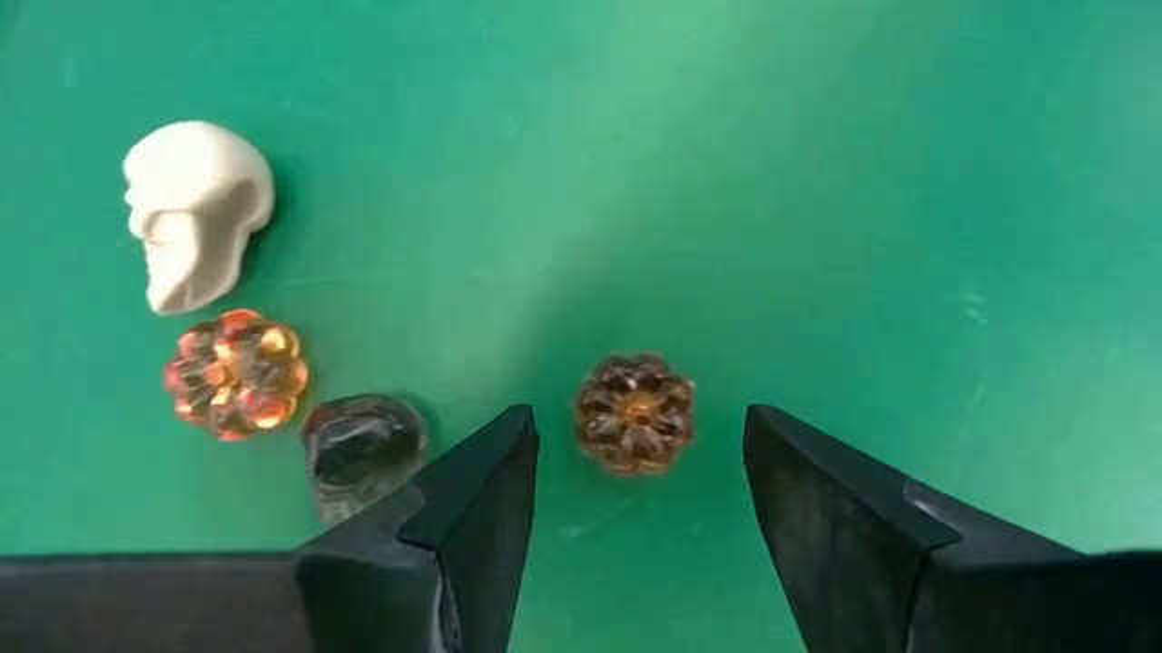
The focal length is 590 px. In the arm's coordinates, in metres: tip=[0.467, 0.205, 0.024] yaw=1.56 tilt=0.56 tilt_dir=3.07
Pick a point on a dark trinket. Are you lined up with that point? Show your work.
Dark trinket: at (365, 445)
Going straight down, the gripper lands at: (641, 434)
Offset right in the image: about -0.048 m
Offset up in the image: about -0.002 m
Image right, in the arm's axes = (cos(yaw), sin(yaw)) = (cos(1.56), sin(1.56)) = (0.011, 1.000)
Image up, in the arm's axes = (-sin(yaw), cos(yaw)) = (-1.000, 0.011)
Move = offset right * image right + offset up * image up = -0.048 * (0.011, 1.000) + (-0.002) * (-1.000, 0.011) = (0.001, -0.048) m
Goal = tip + move = (0.467, 0.205) + (0.001, -0.048) = (0.468, 0.157) m
Length of the move = sqrt(0.001^2 + (-0.048)^2) = 0.048 m
Lined up (within 0.02 m)? 0.048 >= 0.02, so no
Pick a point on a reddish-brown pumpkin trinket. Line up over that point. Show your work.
Reddish-brown pumpkin trinket: at (636, 412)
Going straight down, the gripper lands at: (641, 434)
Offset right in the image: about -0.001 m
Offset up in the image: about 0.004 m
Image right, in the arm's axes = (cos(yaw), sin(yaw)) = (cos(1.56), sin(1.56)) = (0.011, 1.000)
Image up, in the arm's axes = (-sin(yaw), cos(yaw)) = (-1.000, 0.011)
Move = offset right * image right + offset up * image up = -0.001 * (0.011, 1.000) + 0.004 * (-1.000, 0.011) = (-0.004, -0.001) m
Goal = tip + move = (0.467, 0.205) + (-0.004, -0.001) = (0.463, 0.204) m
Length of the move = sqrt((-0.004)^2 + (-0.001)^2) = 0.004 m
Lined up to begin with (within 0.02 m)? 0.004 < 0.02, so yes
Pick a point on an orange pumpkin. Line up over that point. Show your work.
Orange pumpkin: at (238, 370)
Going straight down, the gripper lands at: (641, 434)
Offset right in the image: about -0.071 m
Offset up in the image: about 0.011 m
Image right, in the arm's axes = (cos(yaw), sin(yaw)) = (cos(1.56), sin(1.56)) = (0.011, 1.000)
Image up, in the arm's axes = (-sin(yaw), cos(yaw)) = (-1.000, 0.011)
Move = offset right * image right + offset up * image up = -0.071 * (0.011, 1.000) + 0.011 * (-1.000, 0.011) = (-0.012, -0.071) m
Goal = tip + move = (0.467, 0.205) + (-0.012, -0.071) = (0.455, 0.134) m
Length of the move = sqrt((-0.012)^2 + (-0.071)^2) = 0.072 m
Lined up to begin with (within 0.02 m)? 0.072 >= 0.02, so no
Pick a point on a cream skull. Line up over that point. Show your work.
Cream skull: at (196, 209)
Going straight down, the gripper lands at: (641, 434)
Offset right in the image: about -0.074 m
Offset up in the image: about 0.035 m
Image right, in the arm's axes = (cos(yaw), sin(yaw)) = (cos(1.56), sin(1.56)) = (0.011, 1.000)
Image up, in the arm's axes = (-sin(yaw), cos(yaw)) = (-1.000, 0.011)
Move = offset right * image right + offset up * image up = -0.074 * (0.011, 1.000) + 0.035 * (-1.000, 0.011) = (-0.036, -0.074) m
Goal = tip + move = (0.467, 0.205) + (-0.036, -0.074) = (0.431, 0.131) m
Length of the move = sqrt((-0.036)^2 + (-0.074)^2) = 0.082 m
Lined up to begin with (within 0.02 m)? 0.082 >= 0.02, so no
